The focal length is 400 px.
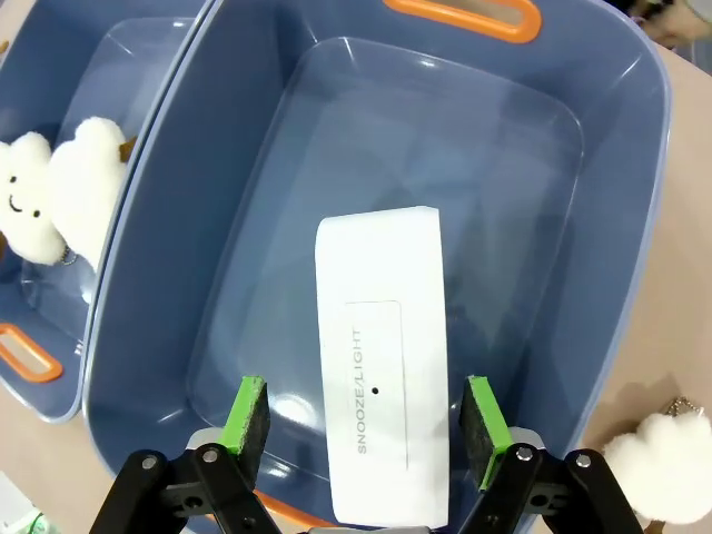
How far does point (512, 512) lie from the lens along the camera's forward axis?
2.94 inches

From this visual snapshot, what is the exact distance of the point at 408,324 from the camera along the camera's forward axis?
141 millimetres

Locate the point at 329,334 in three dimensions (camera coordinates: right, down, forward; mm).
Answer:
(-10, 22, 148)

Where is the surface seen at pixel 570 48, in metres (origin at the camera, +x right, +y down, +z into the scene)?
(0.102, -0.109, 0.152)

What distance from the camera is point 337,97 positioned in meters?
0.22

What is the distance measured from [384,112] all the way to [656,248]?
0.19m

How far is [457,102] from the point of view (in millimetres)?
210

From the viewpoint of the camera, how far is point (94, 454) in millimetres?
272

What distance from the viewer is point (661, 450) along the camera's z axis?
166 mm

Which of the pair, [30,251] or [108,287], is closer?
[108,287]

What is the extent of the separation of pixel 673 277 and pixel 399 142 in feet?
0.62

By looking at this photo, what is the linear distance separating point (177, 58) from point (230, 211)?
0.327 feet

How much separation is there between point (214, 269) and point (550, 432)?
0.653ft

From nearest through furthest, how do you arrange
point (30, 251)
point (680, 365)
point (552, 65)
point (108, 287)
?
point (108, 287)
point (552, 65)
point (680, 365)
point (30, 251)

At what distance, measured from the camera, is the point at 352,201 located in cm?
22.2

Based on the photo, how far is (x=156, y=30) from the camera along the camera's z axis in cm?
24.8

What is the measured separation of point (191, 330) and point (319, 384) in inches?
3.31

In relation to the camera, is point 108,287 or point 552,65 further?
point 552,65

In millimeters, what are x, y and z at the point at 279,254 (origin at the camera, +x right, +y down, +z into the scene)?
(-45, -12, 230)

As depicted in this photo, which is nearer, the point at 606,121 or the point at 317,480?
the point at 606,121

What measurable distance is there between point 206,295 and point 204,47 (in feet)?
0.47

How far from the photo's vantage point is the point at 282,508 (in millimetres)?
180

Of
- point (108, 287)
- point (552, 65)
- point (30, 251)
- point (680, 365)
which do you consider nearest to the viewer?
point (108, 287)
